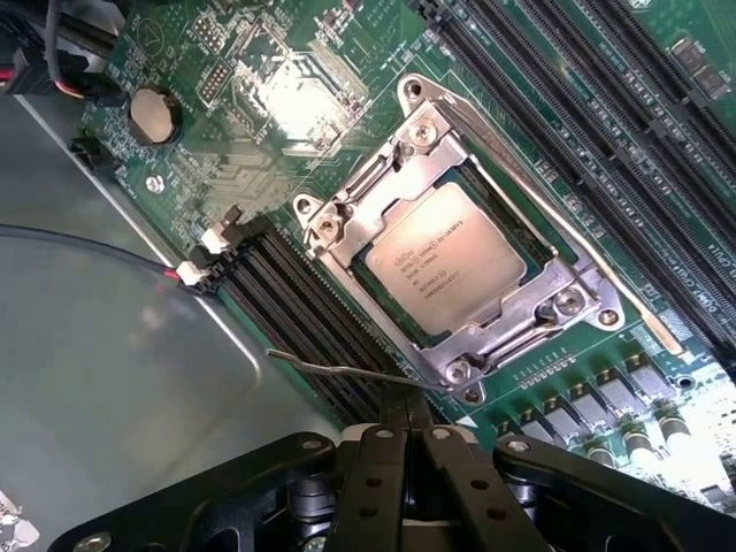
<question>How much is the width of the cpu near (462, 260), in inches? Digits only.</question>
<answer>1.7</answer>
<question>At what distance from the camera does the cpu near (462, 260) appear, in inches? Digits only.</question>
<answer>5.8</answer>
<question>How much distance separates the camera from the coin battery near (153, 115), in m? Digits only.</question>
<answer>0.172</answer>
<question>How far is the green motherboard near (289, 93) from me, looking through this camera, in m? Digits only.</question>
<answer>0.156</answer>
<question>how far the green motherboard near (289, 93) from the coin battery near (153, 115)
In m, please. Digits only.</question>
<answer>0.058</answer>
